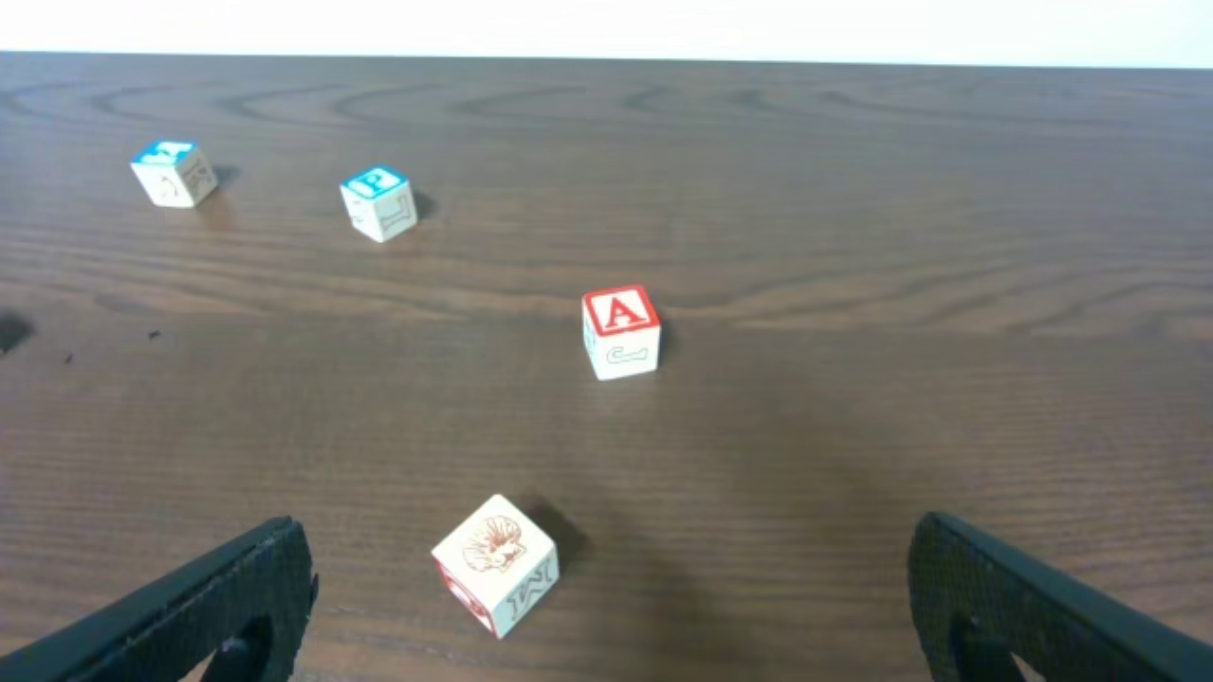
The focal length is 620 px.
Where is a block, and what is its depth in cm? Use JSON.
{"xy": [499, 567], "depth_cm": 20.1}
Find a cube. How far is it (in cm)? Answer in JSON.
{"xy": [376, 192], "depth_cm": 35.4}
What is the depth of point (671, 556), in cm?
23.4
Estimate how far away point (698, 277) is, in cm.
34.7
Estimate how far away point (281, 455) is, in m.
0.266
